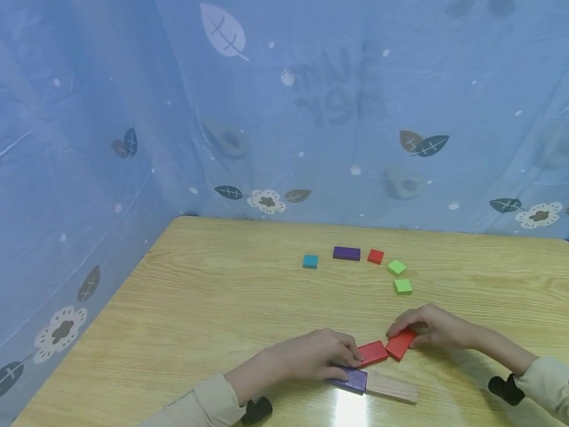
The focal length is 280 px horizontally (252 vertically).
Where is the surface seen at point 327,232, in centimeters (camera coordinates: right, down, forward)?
(10.8, 5.1, 67.9)

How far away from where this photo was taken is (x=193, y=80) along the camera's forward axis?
0.49 metres

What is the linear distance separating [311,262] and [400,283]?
0.19 metres

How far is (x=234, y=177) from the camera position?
63.9 centimetres

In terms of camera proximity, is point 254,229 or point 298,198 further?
point 254,229

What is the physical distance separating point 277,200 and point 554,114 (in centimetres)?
55.1

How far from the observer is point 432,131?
46.3 centimetres

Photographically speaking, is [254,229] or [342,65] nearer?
[342,65]

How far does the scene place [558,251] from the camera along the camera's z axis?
56.6 cm

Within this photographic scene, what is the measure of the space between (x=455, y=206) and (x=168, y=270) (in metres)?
0.65

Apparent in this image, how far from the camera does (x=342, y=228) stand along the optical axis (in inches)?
26.98

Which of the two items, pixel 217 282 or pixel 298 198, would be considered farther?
pixel 298 198

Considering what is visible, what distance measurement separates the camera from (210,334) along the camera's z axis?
1.667ft

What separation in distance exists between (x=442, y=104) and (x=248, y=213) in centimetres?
49.9

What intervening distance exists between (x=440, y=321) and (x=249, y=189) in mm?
479

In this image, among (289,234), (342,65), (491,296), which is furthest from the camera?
(289,234)

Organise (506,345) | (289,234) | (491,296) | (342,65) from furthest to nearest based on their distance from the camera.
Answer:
(289,234), (491,296), (342,65), (506,345)

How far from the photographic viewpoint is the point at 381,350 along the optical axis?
1.432 ft

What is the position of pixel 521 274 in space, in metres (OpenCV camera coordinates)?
(0.500, 0.143, 0.529)

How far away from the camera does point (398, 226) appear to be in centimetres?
66.6

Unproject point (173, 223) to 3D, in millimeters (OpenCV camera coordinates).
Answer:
(-286, 30, 763)

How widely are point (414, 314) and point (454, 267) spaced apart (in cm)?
21.8

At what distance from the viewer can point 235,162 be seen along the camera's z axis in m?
0.60
